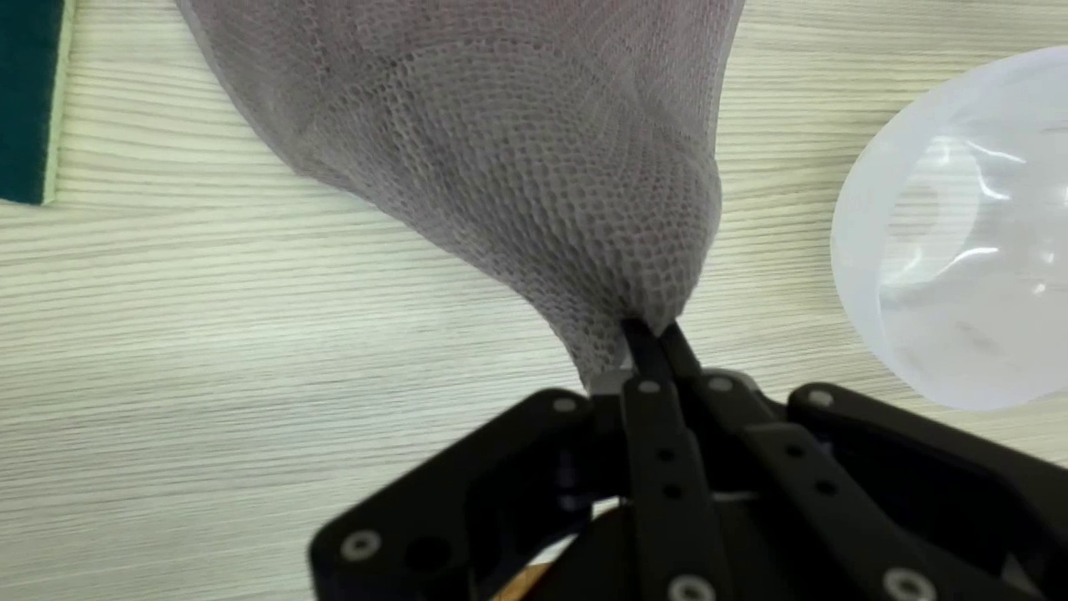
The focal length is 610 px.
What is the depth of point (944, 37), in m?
0.37
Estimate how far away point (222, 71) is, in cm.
28.3
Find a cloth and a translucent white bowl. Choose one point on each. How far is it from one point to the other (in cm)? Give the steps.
Cloth: pixel (510, 115), depth ≈ 17.3 cm
Translucent white bowl: pixel (951, 211), depth ≈ 40.6 cm
Gap across the image ≈ 28.3 cm
Depth gap = 40.6 - 17.3 = 23.3 cm
Straight-line distance = √(gap across the image² + depth gap²) = √(28.3² + 23.3²) = 36.7 cm
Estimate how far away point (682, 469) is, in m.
0.09
